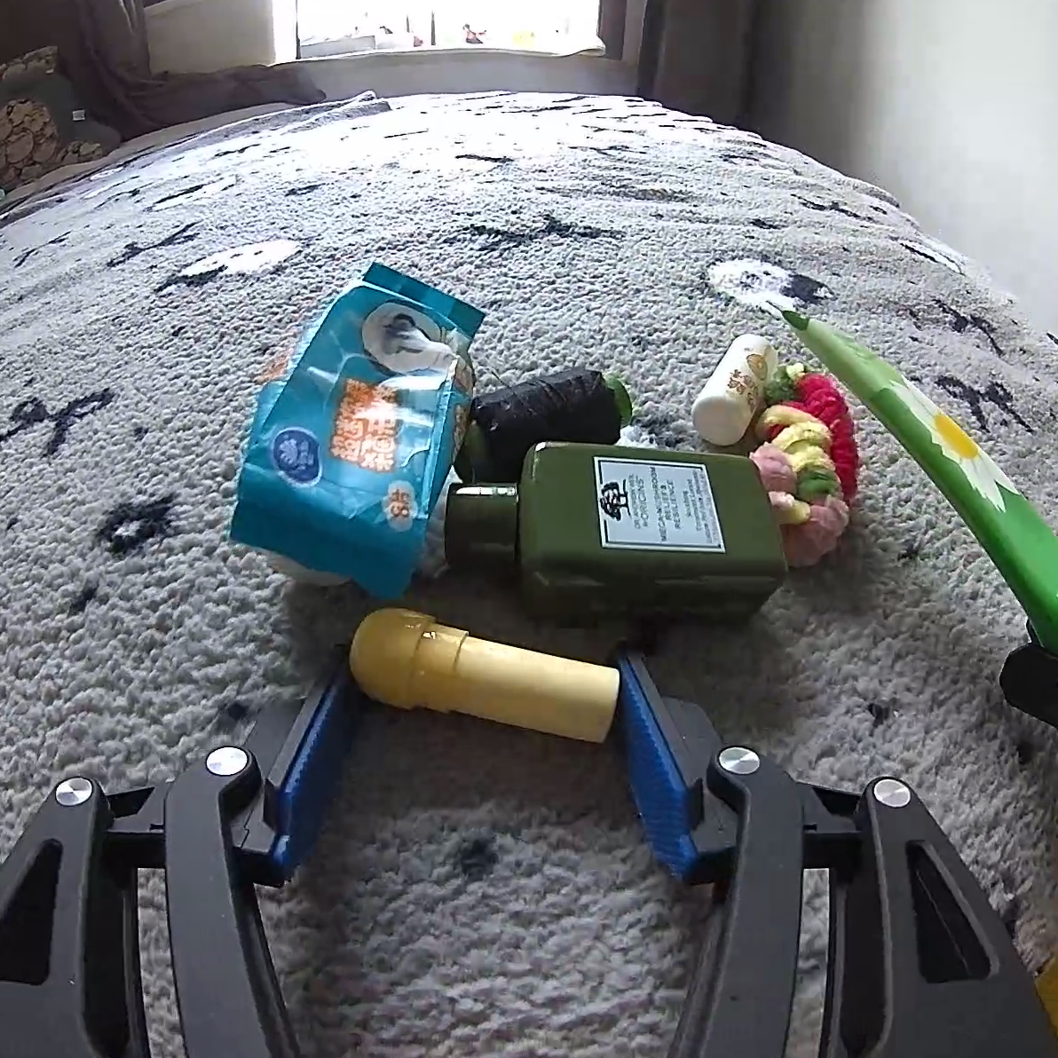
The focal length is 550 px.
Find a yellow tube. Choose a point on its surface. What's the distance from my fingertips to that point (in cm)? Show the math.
Where the fingertips would meet: at (485, 660), depth ≈ 13.1 cm
Yellow tube: at (485, 678), depth ≈ 10.2 cm
Forward = object depth - fingertip depth = 10.2 - 13.1 = -2.9 cm
Right of the fingertips ≈ 0.0 cm
Down from the fingertips ≈ -0.4 cm
Total distance = √(forward² + right² + down²) = √((-2.9)² + 0.0² + (-0.4)²) = 2.9 cm
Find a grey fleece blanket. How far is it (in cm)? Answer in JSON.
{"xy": [40, 498], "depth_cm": 15.4}
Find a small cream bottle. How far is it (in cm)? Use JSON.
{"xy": [734, 390], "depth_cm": 16.1}
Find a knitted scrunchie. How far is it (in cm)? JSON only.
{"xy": [813, 461], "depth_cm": 14.0}
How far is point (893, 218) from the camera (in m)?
0.436
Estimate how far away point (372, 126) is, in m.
0.552
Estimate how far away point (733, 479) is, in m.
0.127
